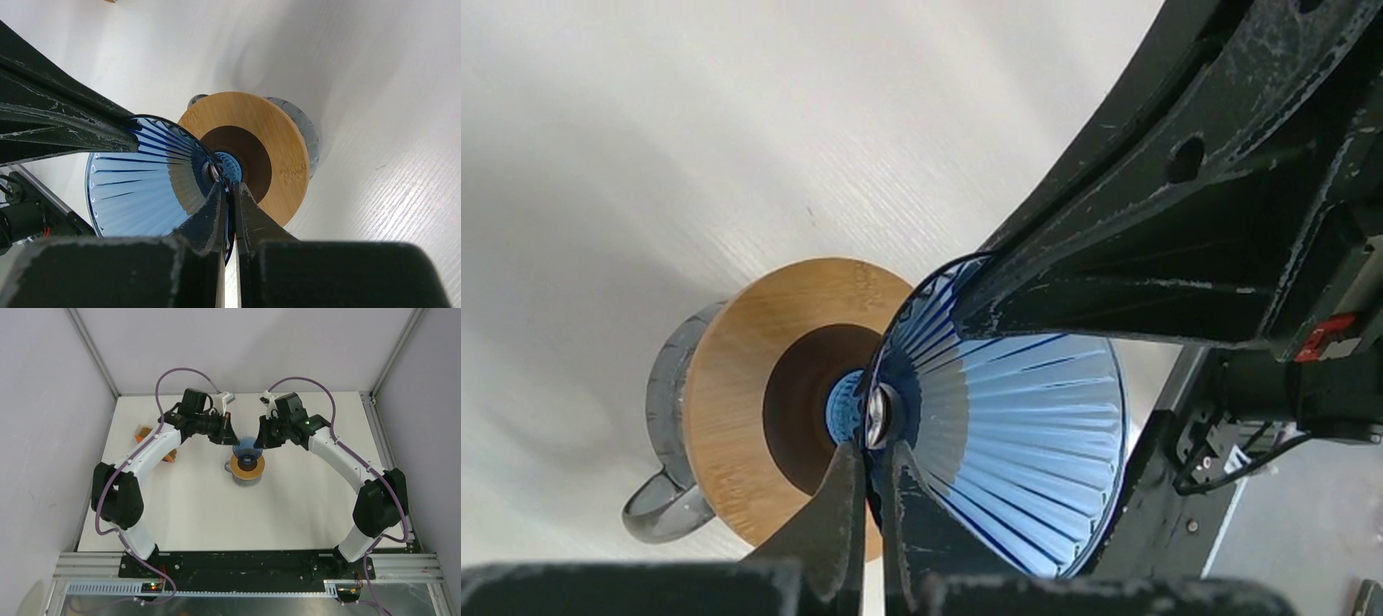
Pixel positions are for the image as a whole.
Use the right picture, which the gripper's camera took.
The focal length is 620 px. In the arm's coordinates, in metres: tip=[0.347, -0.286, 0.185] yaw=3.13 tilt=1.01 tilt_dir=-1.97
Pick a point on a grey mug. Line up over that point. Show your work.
Grey mug: pixel (660, 434)
Going straight down, the gripper lands at: (765, 438)
Gap right in the image ≈ -0.018 m
Gap up in the image ≈ -0.002 m
Image right, in the arm's axes = (cos(yaw), sin(yaw)) = (cos(3.13), sin(3.13)) = (-1.000, 0.012)
Image up, in the arm's axes = (-sin(yaw), cos(yaw)) = (-0.012, -1.000)
Move = gap right × image right + gap up × image up = -0.018 × (-1.000, 0.012) + (-0.002) × (-0.012, -1.000) = (0.018, 0.002) m
Goal = tip + move = (0.347, -0.286) + (0.018, 0.002) = (0.365, -0.284) m
Distance to move = √(0.018² + 0.002²) = 0.018 m
Lined up before moving (within 0.02 m)? 0.018 < 0.02, so yes
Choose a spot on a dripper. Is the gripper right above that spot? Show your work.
Dripper: pixel (1021, 442)
Going straight down, the gripper lands at: (765, 438)
Gap right in the image ≈ 0.061 m
Gap up in the image ≈ 0.001 m
Image right, in the arm's axes = (cos(yaw), sin(yaw)) = (cos(3.13), sin(3.13)) = (-1.000, 0.012)
Image up, in the arm's axes = (-sin(yaw), cos(yaw)) = (-0.012, -1.000)
Move = gap right × image right + gap up × image up = 0.061 × (-1.000, 0.012) + 0.001 × (-0.012, -1.000) = (-0.061, 0.000) m
Goal = tip + move = (0.347, -0.286) + (-0.061, 0.000) = (0.286, -0.286) m
Distance to move = √((-0.061)² + 0.000²) = 0.061 m
Lined up (within 0.02 m)? 0.061 ≥ 0.02, so no
